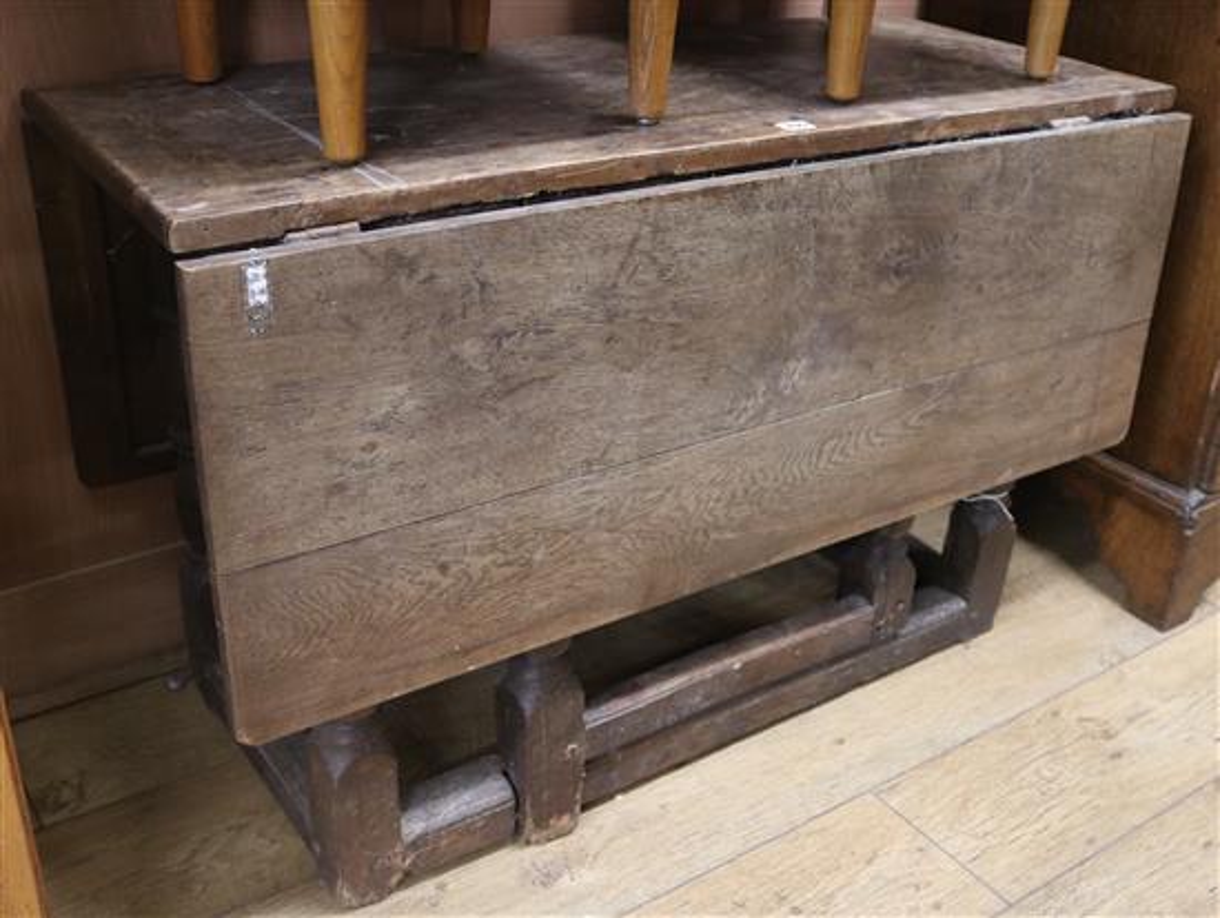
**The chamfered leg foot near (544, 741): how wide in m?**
0.09

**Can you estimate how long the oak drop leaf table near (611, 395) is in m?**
1.00

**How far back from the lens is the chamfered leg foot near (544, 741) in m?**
2.17

